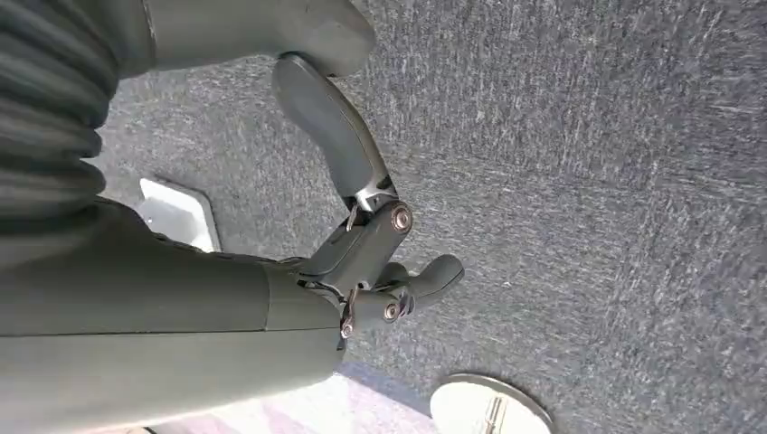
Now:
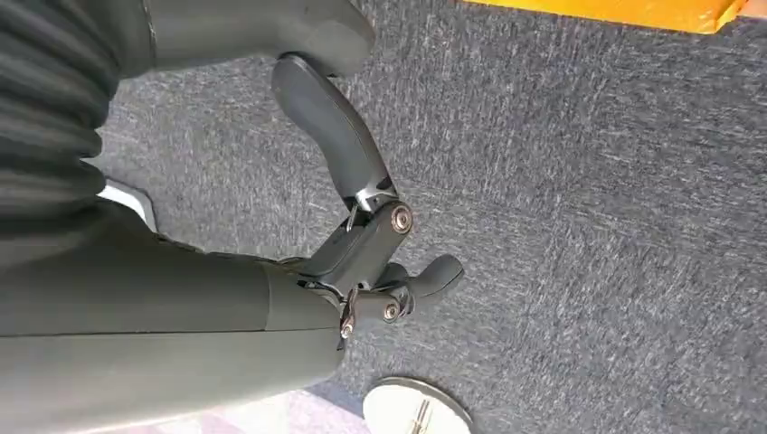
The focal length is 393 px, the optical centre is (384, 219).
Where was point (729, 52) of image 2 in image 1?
out of view
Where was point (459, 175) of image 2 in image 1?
[532, 148]
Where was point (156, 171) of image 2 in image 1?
[213, 170]
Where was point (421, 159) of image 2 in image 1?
[488, 133]
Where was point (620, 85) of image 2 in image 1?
[741, 16]
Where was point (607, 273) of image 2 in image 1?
[721, 250]
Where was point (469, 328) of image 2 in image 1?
[547, 319]
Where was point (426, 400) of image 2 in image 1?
[498, 399]
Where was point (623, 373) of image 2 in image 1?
[743, 370]
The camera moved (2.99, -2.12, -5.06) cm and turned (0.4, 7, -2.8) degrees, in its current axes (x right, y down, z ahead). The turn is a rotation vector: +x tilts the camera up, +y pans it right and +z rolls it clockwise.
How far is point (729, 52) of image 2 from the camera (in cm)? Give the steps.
In image 1: out of view, so can't triangulate
Depth by eye ≈ 47.1 cm
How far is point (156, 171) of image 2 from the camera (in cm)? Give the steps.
In image 1: (213, 170)
Lens distortion: small
Without the rotation = (213, 170) rotated by (-0.4, -7, 2.8) degrees = (155, 160)
Disparity in y = 160 − 171 = -11 px
Pixels from centre = 160 − 219 = -59 px
Depth = (focal length × move down − pixels from centre × move ahead) ÷ disparity = (393 × (-2.12) − (-59) × (-5.06)) ÷ (-11) = (-833.16 − 298.54) ÷ (-11) = -1131.7 ÷ (-11) = 102.9 cm
